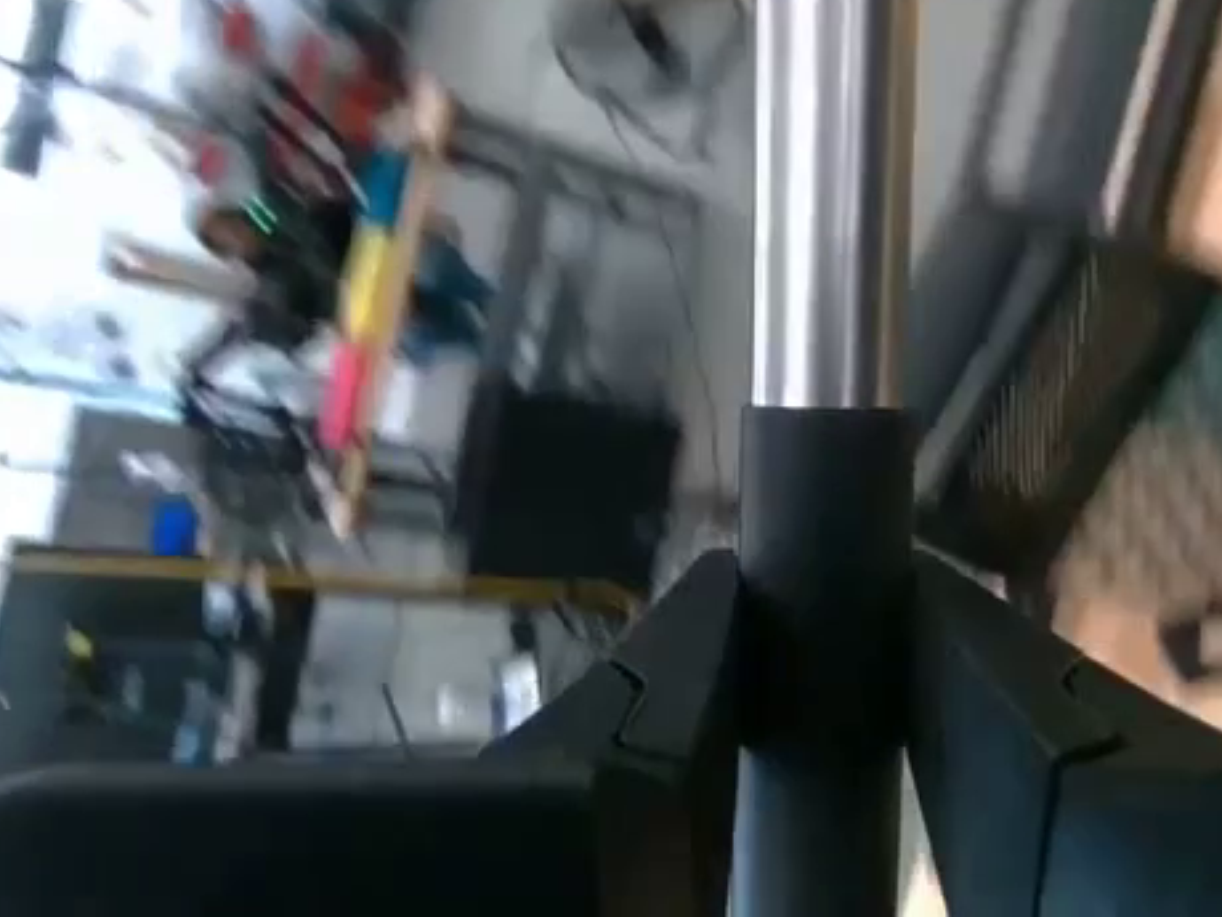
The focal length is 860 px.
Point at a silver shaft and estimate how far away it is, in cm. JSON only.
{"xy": [835, 3], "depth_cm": 8.9}
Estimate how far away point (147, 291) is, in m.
3.110
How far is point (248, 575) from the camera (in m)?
2.288
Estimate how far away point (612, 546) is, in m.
2.412
